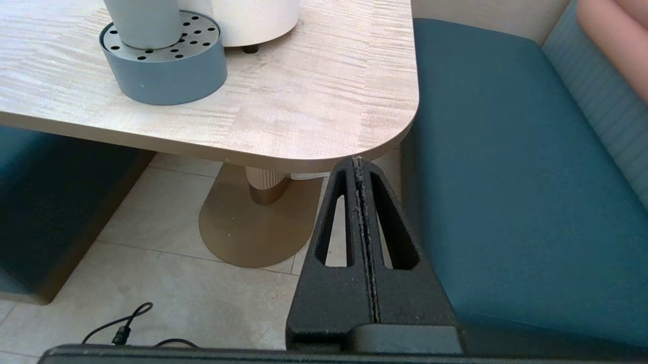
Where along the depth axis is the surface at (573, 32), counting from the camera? I'd say 1.127 m.
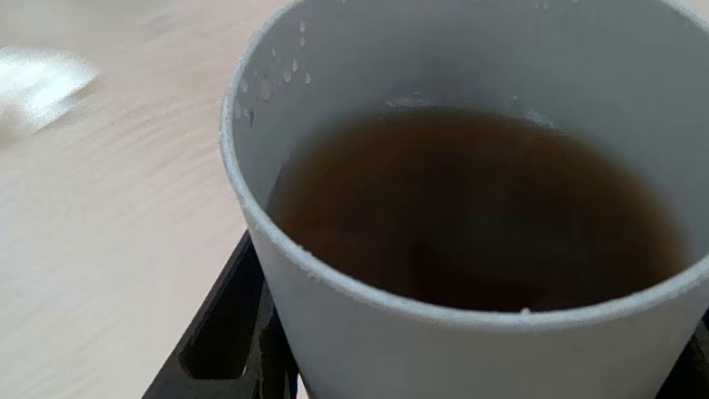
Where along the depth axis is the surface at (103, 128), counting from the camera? I'd say 0.468 m.
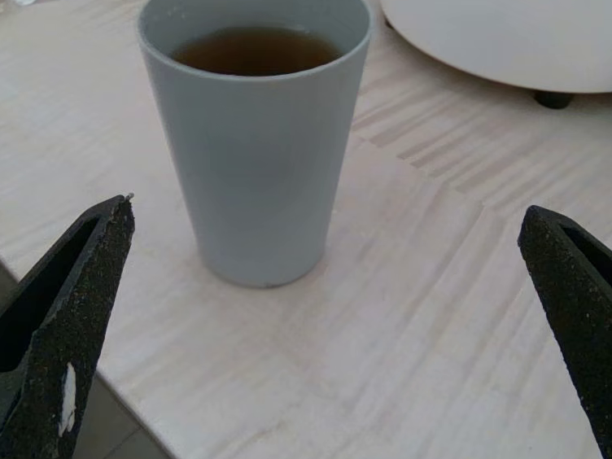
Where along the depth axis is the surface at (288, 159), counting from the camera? I'd say 0.189 m.
